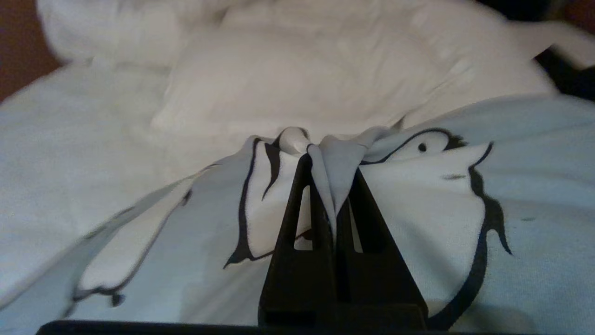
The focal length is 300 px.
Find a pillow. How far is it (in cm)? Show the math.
Location: (267, 77)
Endpoints: (174, 70), (451, 77)
Span in pixels = √((451 − 174)² + (77 − 70)²) = 277 px
Actual span ≈ 68.6 cm
Distance from the camera = focal length × actual span ÷ span in pixels = 300 × 68.6 ÷ 277 = 74.3 cm
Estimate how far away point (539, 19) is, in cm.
143.9
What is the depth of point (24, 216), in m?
0.536
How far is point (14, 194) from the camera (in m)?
0.574
